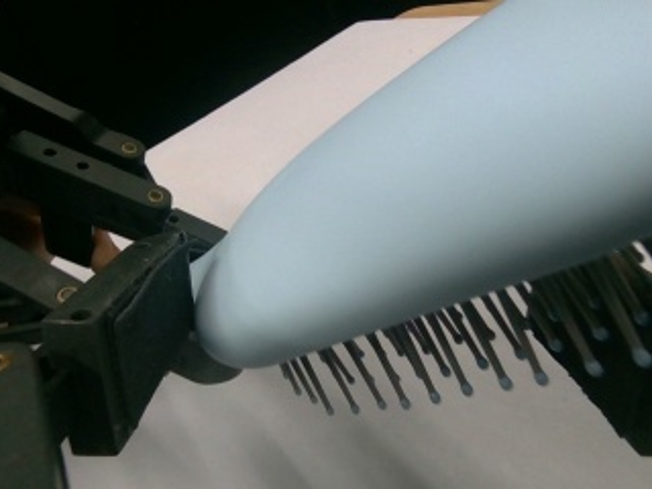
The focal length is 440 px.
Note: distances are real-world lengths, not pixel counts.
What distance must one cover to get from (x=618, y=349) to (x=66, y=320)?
3.78 inches

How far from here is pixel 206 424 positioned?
18.2cm

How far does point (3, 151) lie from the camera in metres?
0.114

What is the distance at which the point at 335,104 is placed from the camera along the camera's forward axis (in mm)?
392

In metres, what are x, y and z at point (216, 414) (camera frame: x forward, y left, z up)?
(0.184, 0.045, -0.071)

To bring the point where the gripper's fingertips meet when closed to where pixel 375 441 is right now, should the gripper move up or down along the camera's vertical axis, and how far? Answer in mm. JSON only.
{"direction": "down", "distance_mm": 62}

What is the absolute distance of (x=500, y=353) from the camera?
0.163 m

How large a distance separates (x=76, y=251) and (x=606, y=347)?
158mm

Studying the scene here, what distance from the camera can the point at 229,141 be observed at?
412 millimetres

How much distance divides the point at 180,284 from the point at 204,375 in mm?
26

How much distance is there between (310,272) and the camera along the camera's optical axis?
6.1cm

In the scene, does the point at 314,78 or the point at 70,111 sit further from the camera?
the point at 314,78

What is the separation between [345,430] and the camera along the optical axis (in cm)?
16.0

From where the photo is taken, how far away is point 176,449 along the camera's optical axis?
17.8cm

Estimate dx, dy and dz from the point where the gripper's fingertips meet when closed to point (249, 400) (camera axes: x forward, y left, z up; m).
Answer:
(0.072, 0.041, -0.059)

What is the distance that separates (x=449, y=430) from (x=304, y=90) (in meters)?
0.378

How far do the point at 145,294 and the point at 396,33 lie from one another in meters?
0.492

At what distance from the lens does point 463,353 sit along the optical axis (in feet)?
0.549

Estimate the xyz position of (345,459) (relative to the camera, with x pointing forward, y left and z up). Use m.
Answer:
(0.152, -0.007, -0.074)

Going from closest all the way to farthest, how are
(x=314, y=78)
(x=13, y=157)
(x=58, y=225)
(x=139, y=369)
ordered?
(x=139, y=369)
(x=13, y=157)
(x=58, y=225)
(x=314, y=78)

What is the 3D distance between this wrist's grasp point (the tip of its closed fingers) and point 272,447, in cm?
9.1

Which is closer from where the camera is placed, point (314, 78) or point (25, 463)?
point (25, 463)

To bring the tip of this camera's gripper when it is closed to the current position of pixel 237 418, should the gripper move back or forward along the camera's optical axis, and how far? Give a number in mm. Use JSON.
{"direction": "forward", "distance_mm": 67}

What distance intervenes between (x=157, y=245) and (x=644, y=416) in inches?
3.89

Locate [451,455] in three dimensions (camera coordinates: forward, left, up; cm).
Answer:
(14.2, -4.0, -6.8)

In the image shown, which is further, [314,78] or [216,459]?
[314,78]

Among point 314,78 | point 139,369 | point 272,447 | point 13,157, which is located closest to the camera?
point 139,369
